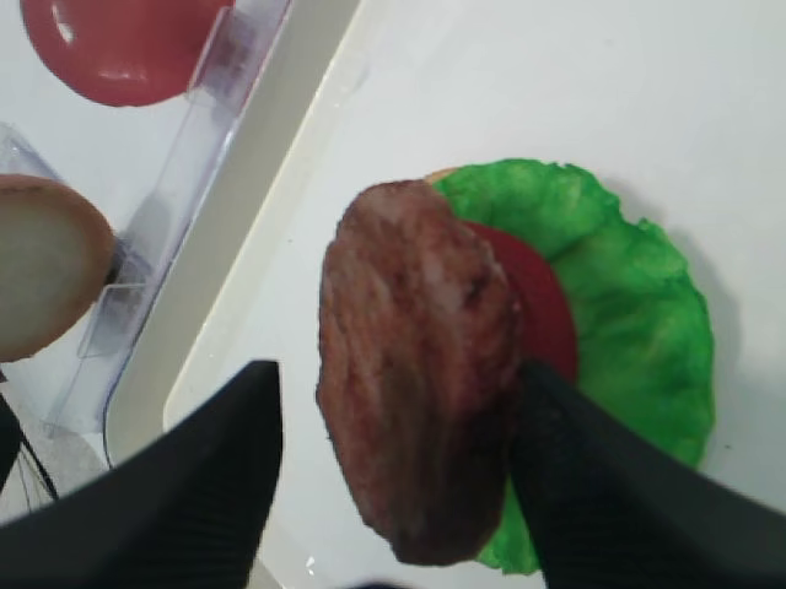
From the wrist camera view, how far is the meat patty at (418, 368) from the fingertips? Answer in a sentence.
Distance is 1.5 cm.
